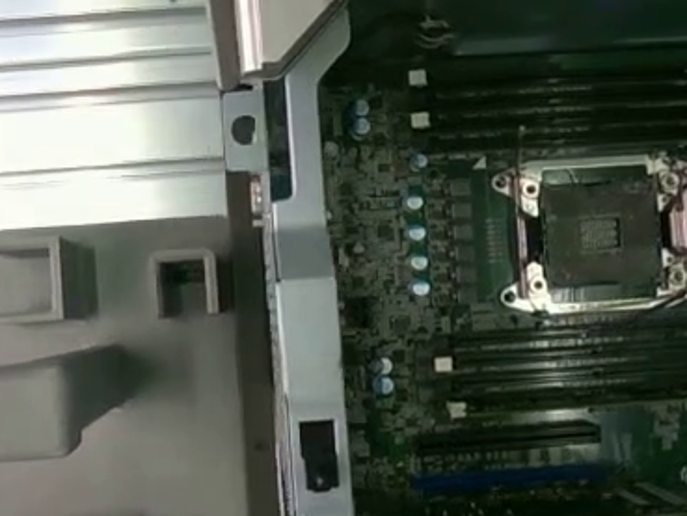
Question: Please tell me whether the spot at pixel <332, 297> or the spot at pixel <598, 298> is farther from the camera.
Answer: the spot at pixel <598, 298>

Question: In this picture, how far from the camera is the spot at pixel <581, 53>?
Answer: 37.9 cm

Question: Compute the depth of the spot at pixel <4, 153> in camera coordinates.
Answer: 36.0 cm

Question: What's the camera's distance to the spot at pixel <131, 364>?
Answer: 35.6 cm

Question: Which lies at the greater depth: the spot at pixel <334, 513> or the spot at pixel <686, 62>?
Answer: the spot at pixel <686, 62>

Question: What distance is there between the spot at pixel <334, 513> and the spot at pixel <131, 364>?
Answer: 18.5 cm

